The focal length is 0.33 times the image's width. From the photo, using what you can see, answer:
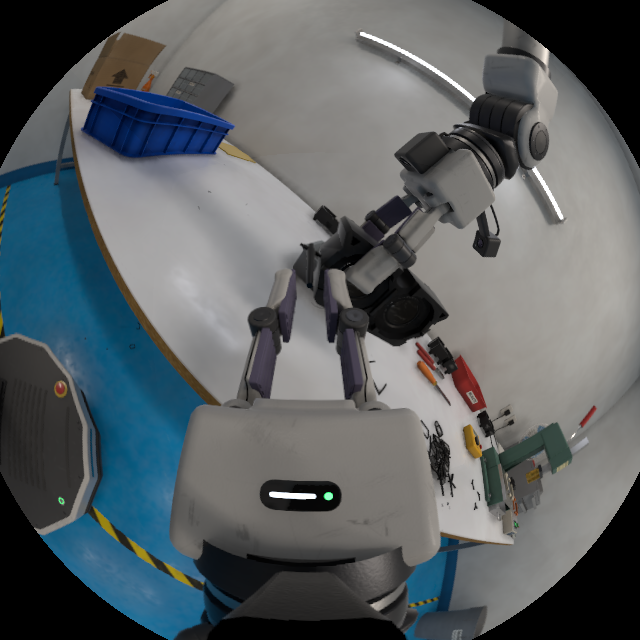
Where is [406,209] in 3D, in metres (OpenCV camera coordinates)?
(0.085, -0.109, 0.178)

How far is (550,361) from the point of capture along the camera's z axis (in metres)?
0.669

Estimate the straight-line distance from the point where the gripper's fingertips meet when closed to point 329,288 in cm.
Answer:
1.8

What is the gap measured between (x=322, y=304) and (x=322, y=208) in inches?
22.95

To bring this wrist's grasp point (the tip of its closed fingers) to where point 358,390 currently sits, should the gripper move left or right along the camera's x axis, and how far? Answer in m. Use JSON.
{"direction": "right", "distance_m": 0.022}

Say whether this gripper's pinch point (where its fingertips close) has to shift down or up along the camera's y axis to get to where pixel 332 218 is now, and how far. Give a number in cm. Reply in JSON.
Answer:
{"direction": "up", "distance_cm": 33.3}

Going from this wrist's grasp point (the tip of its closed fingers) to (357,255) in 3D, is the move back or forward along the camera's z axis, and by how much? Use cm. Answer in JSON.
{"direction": "forward", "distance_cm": 4.2}

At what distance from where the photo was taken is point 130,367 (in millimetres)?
616

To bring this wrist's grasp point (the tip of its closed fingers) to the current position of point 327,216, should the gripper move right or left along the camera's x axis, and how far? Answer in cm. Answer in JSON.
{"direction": "right", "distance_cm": 3.2}

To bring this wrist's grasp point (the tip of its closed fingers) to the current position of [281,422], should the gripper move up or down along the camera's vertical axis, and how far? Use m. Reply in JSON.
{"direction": "down", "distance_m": 0.042}

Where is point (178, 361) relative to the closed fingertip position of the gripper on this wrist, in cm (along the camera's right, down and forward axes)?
(-11.2, 5.0, 1.4)

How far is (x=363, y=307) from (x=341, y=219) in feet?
0.297

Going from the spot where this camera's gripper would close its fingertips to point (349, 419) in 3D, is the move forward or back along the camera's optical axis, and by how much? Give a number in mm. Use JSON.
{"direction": "back", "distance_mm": 82}

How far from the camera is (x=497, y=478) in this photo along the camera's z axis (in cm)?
40.1

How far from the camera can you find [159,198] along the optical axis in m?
0.225

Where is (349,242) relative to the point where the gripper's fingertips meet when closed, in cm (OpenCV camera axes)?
(3.0, -4.6, 2.2)

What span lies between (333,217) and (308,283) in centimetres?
67.9

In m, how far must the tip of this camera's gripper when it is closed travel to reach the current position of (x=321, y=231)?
0.588

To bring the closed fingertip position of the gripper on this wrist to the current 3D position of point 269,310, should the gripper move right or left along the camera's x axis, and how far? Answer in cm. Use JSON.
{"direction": "left", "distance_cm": 1.9}

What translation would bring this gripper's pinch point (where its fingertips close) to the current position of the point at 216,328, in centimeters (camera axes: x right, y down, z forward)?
(-9.5, 2.3, 5.7)
